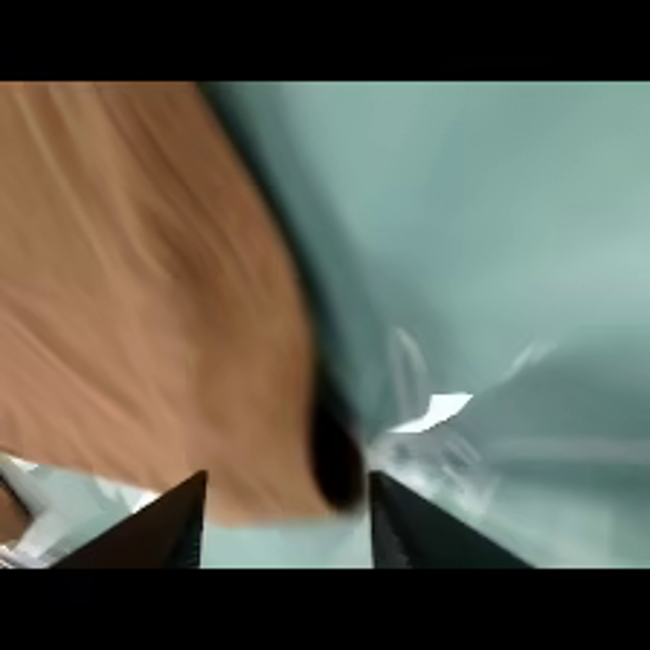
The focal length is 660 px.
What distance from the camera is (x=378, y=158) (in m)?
0.131

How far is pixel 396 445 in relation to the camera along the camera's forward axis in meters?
0.180

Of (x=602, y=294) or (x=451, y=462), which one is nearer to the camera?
(x=602, y=294)

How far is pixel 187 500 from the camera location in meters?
0.169

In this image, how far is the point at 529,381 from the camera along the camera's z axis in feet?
0.455

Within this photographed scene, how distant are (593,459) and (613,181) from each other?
0.061 metres

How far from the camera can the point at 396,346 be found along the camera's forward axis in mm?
158

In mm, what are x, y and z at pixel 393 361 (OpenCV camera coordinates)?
(27, 0, 162)

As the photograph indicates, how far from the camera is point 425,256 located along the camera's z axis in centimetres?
13.7

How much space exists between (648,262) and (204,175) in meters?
0.099

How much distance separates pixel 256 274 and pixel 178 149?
1.41 inches

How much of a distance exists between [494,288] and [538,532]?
6.9cm

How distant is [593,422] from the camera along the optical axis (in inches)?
5.27

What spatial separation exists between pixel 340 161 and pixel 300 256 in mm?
31

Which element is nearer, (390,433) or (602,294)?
(602,294)

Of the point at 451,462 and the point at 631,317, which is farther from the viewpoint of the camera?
the point at 451,462

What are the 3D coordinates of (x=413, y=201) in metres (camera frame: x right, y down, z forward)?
(0.026, -0.032, 0.131)

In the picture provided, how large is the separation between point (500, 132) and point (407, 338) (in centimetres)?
5.4

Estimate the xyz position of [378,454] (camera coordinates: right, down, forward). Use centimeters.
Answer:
(2.7, 2.6, 18.8)

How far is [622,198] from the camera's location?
0.106 metres

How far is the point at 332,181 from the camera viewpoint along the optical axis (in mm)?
142
